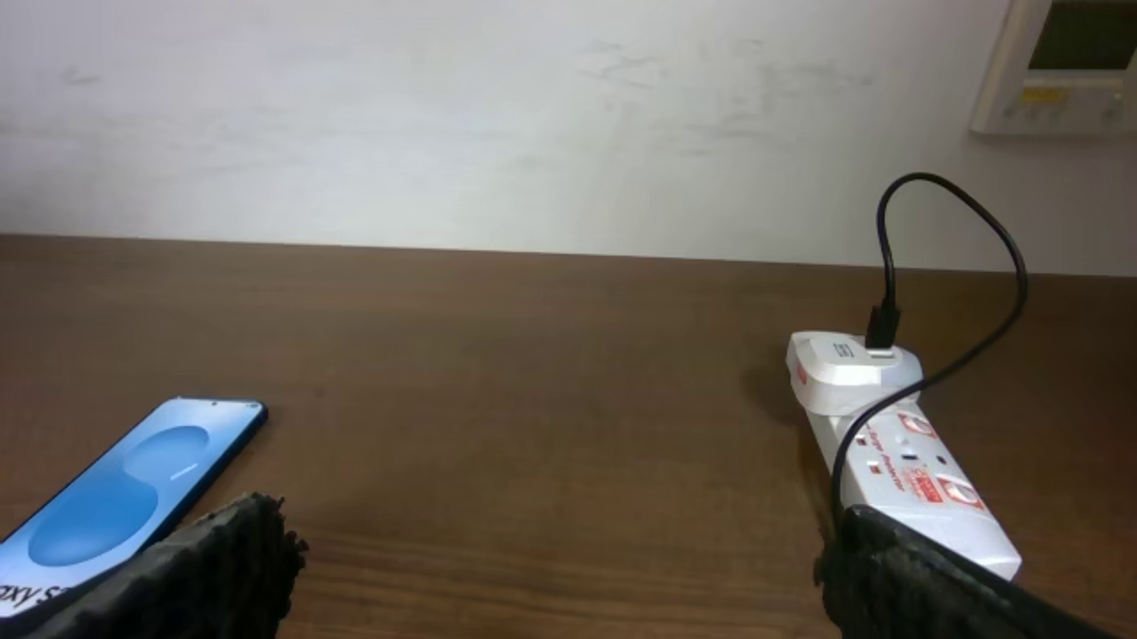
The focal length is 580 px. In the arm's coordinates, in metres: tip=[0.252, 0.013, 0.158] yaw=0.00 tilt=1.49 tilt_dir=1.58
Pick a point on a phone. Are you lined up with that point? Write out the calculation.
Phone: at (119, 506)
Spot straight below the gripper: below the picture
Offset right in the picture ≈ -0.239 m
Offset up in the picture ≈ 0.149 m
Picture right, in the arm's axes = (cos(yaw), sin(yaw)) = (cos(0.00), sin(0.00)) = (1.000, 0.000)
Picture up, in the arm's axes = (-sin(yaw), cos(yaw)) = (0.000, 1.000)
Move = offset right × picture right + offset up × picture up = -0.239 × (1.000, 0.000) + 0.149 × (0.000, 1.000) = (-0.239, 0.149) m
New position = tip + move = (0.252, 0.013) + (-0.239, 0.149) = (0.013, 0.162) m
Distance to move = √((-0.239)² + 0.149²) = 0.282 m
Lined up (within 0.02 m)? 0.282 ≥ 0.02, so no
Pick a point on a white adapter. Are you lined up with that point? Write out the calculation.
White adapter: at (906, 478)
Spot straight below the gripper: below the picture
Offset right in the picture ≈ 0.179 m
Offset up in the picture ≈ 0.159 m
Picture right, in the arm's axes = (cos(yaw), sin(yaw)) = (cos(0.00), sin(0.00)) = (1.000, 0.000)
Picture up, in the arm's axes = (-sin(yaw), cos(yaw)) = (0.000, 1.000)
Move = offset right × picture right + offset up × picture up = 0.179 × (1.000, 0.000) + 0.159 × (0.000, 1.000) = (0.179, 0.159) m
New position = tip + move = (0.252, 0.013) + (0.179, 0.159) = (0.431, 0.172) m
Distance to move = √(0.179² + 0.159²) = 0.239 m
Lined up (within 0.02 m)? 0.239 ≥ 0.02, so no
